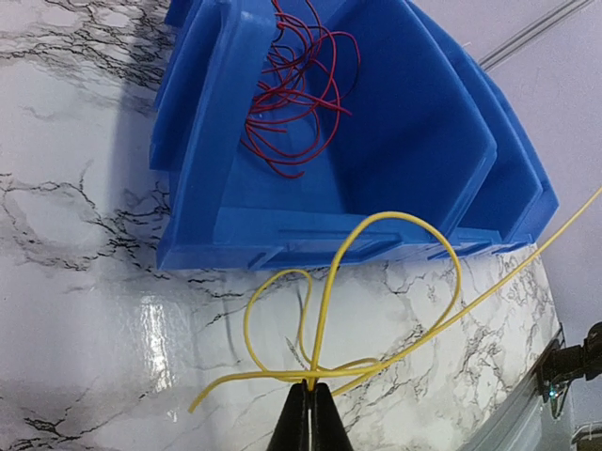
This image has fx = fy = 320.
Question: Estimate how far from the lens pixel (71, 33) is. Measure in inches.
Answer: 5.8 in

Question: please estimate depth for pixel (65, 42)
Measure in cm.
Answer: 14.3 cm

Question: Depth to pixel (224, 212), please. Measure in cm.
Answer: 10.4 cm

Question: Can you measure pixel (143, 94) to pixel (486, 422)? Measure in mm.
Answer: 411 mm

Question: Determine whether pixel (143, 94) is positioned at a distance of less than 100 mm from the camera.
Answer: no

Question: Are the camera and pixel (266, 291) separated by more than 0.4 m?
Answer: no

